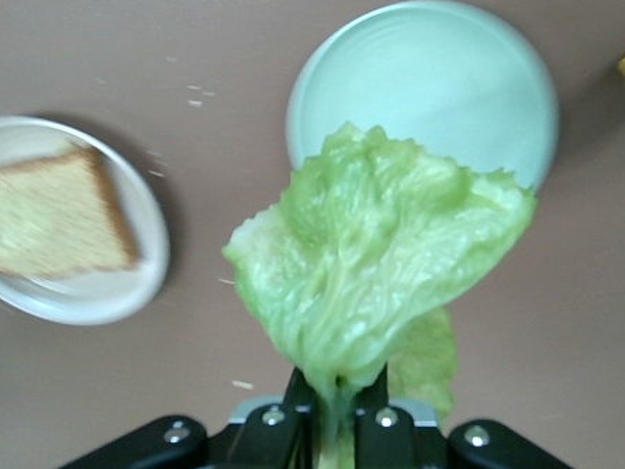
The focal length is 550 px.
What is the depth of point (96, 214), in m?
0.466
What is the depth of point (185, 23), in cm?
41.9
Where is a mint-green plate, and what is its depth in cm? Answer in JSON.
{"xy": [439, 72], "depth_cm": 41.6}
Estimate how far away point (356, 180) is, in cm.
15.1
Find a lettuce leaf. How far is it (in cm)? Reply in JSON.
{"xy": [383, 230], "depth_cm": 14.1}
